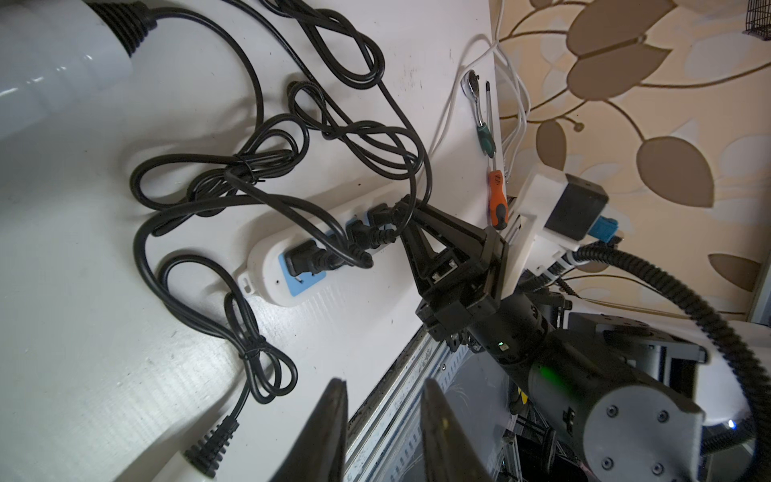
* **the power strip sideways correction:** Left by 8cm.
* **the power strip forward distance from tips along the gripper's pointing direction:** 10cm.
